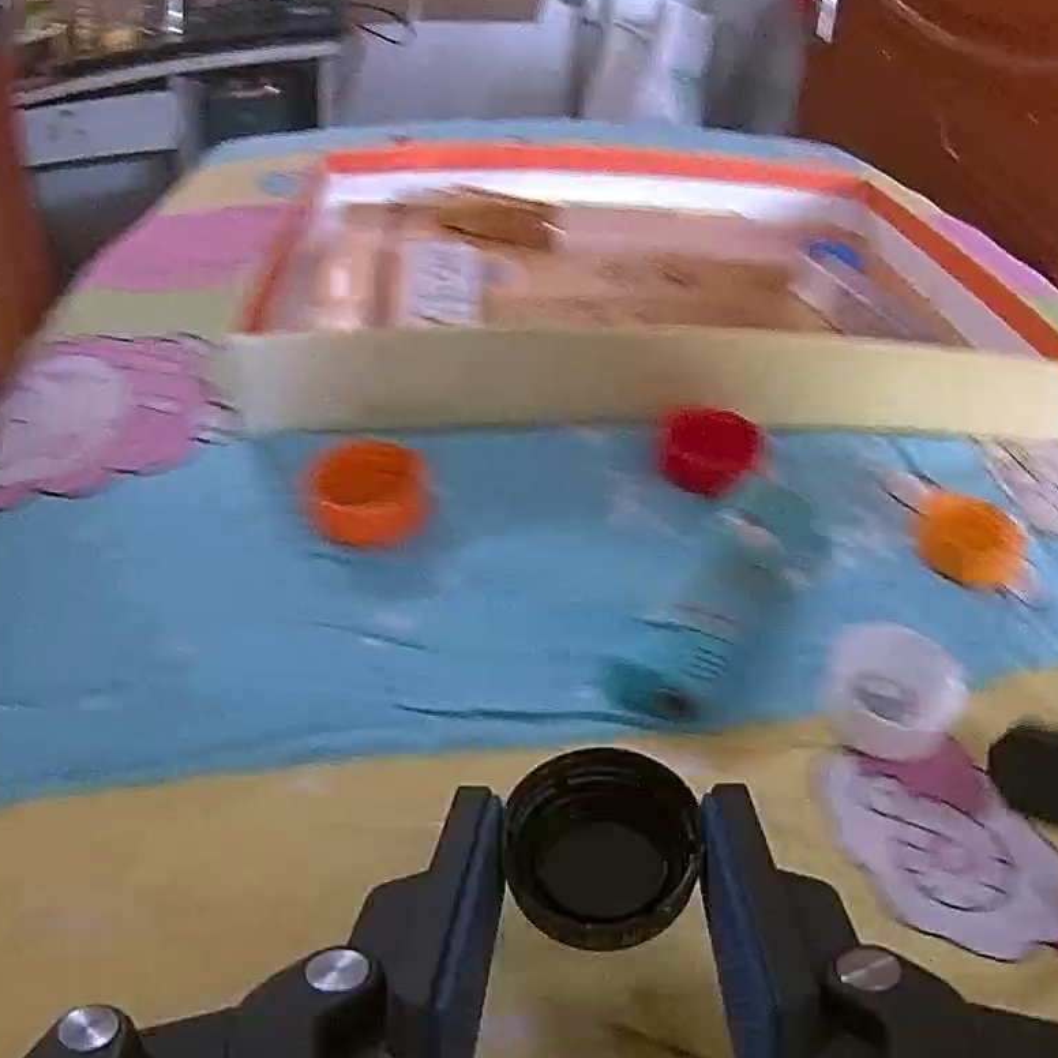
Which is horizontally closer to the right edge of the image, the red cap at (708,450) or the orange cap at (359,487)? The red cap.
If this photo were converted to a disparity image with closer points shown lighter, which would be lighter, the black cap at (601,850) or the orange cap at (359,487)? The black cap.
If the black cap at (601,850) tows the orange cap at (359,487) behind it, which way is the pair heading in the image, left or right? Right.
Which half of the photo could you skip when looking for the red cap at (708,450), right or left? Left.
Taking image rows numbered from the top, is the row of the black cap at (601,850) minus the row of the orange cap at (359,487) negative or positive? Positive.
